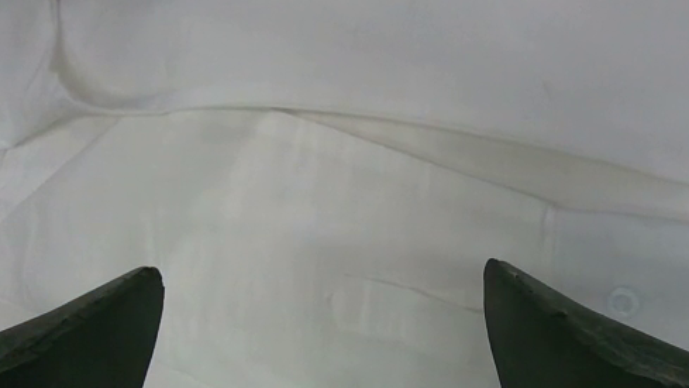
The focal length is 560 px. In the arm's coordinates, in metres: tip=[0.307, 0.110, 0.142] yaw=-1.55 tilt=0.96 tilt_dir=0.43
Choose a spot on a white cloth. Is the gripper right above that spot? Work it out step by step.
White cloth: at (609, 30)
Where the gripper would land: (449, 241)
Error right in the image ~ 0.063 m
Error up in the image ~ 0.081 m
Image right, in the arm's axes = (cos(yaw), sin(yaw)) = (cos(-1.55), sin(-1.55)) = (0.021, -1.000)
Image up, in the arm's axes = (-sin(yaw), cos(yaw)) = (1.000, 0.021)
Move = error right * image right + error up * image up = 0.063 * (0.021, -1.000) + 0.081 * (1.000, 0.021) = (0.082, -0.061) m
Target = tip + move = (0.307, 0.110) + (0.082, -0.061) = (0.389, 0.049) m
Distance to move = sqrt(0.082**2 + (-0.061)**2) = 0.102 m
Lined up (within 0.02 m)? 0.102 >= 0.02, so no
